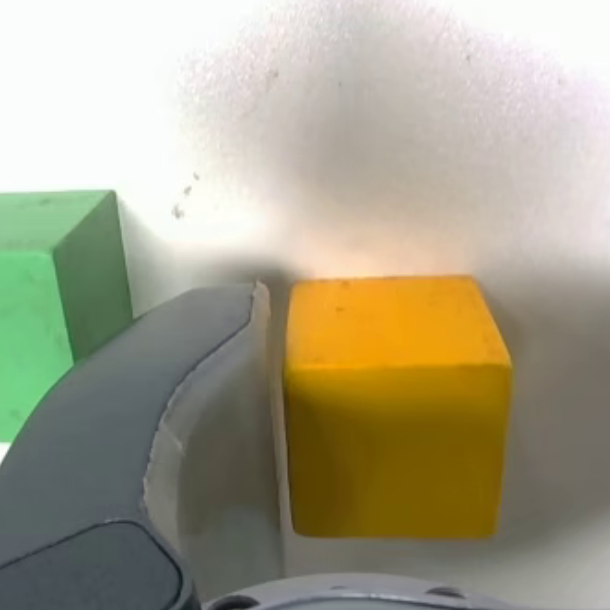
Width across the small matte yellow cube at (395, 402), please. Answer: roughly 39 millimetres
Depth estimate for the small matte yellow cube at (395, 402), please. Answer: roughly 125 millimetres
